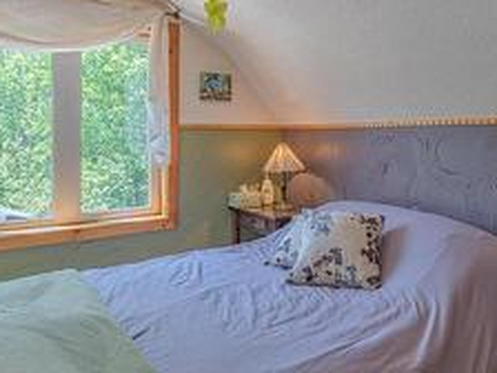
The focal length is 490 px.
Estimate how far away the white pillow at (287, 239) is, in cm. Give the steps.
Edge pixels: (305, 209), (280, 268)
Actual size ≈ 33.5 cm
Size in the image = √((305 − 280)² + (268 − 209)²) = 64 px
Depth = focal length × actual size ÷ size in the image = 490 × 33.5 ÷ 64 = 256.5 cm
